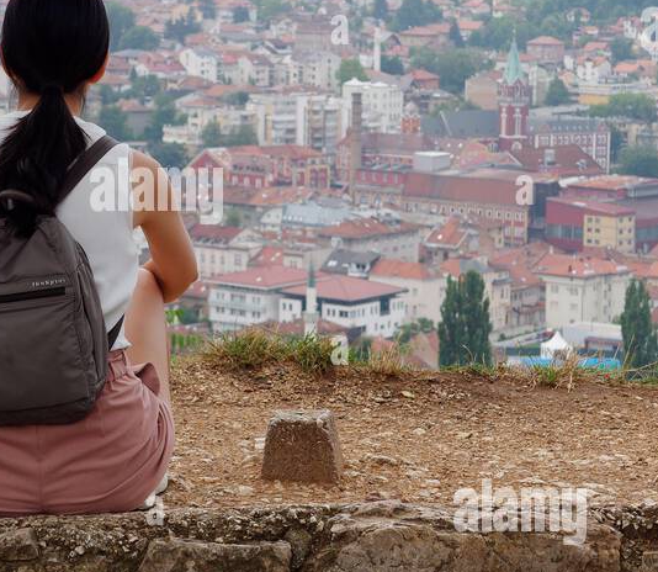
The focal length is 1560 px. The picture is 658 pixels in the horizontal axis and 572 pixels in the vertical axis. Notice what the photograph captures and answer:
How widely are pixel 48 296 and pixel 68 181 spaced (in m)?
0.19

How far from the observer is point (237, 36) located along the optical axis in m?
46.2

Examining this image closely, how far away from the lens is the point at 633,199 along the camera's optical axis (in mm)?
30529

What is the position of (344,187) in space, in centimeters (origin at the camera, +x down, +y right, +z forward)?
(-220, 33, 3515)

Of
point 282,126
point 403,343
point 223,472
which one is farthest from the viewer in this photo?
point 282,126

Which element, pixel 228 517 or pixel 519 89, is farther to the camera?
pixel 519 89

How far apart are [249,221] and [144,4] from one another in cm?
2088

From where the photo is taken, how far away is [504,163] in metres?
36.4

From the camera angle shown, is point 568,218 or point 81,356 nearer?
point 81,356

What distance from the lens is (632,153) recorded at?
116 feet

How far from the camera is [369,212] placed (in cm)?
3105

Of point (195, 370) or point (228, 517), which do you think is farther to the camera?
point (195, 370)

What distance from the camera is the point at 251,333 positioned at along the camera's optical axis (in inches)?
196

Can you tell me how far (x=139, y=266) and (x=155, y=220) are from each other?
0.28ft

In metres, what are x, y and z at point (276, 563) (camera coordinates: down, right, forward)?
(0.37, -0.07, 2.08)

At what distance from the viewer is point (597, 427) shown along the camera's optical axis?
434cm

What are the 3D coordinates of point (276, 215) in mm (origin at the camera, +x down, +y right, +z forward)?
(-1281, -948, 28170)

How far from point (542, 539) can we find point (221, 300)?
16764 mm

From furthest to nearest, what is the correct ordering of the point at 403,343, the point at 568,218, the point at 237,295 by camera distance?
the point at 568,218
the point at 237,295
the point at 403,343

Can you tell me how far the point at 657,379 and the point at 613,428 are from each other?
573mm

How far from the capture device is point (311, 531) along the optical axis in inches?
83.2

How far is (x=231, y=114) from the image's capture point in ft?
115

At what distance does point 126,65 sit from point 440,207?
387 inches
